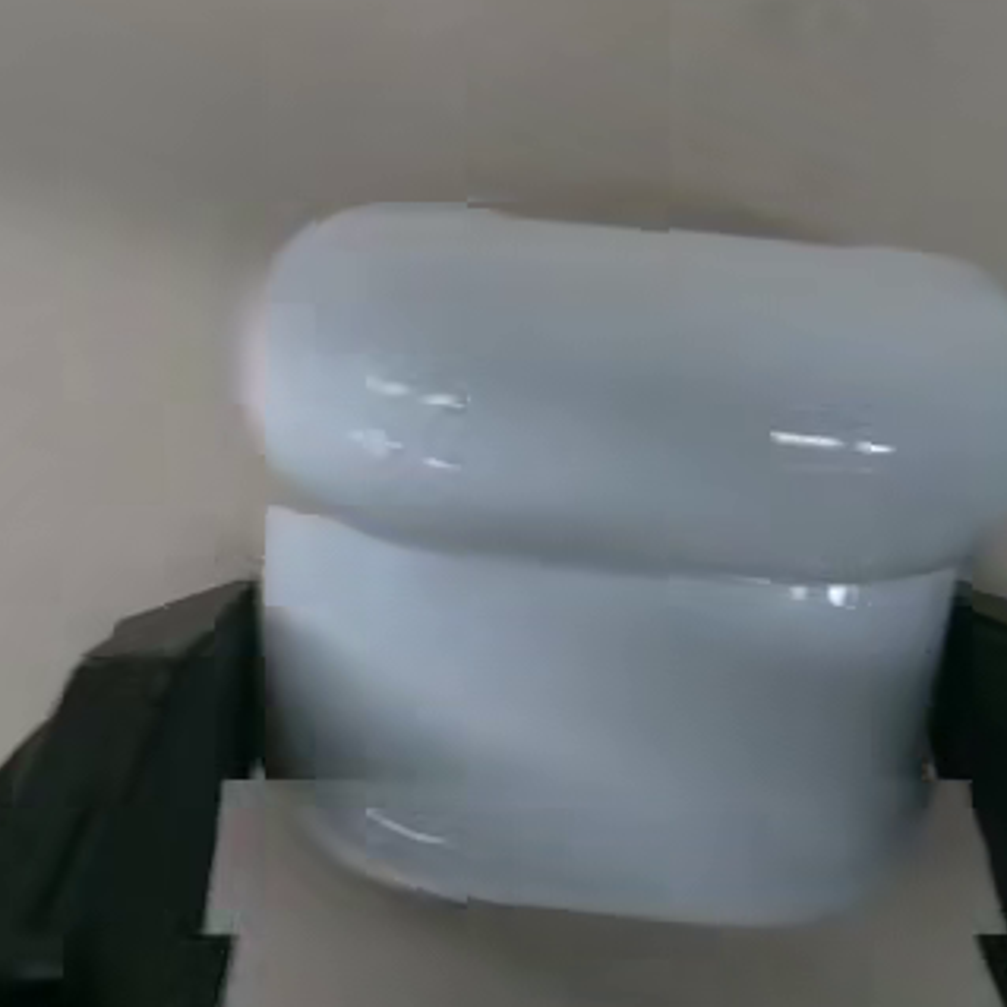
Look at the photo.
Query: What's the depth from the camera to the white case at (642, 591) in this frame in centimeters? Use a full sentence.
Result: The z-distance from the camera to the white case at (642, 591) is 8.5cm.
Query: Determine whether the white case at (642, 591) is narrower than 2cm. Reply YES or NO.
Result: NO
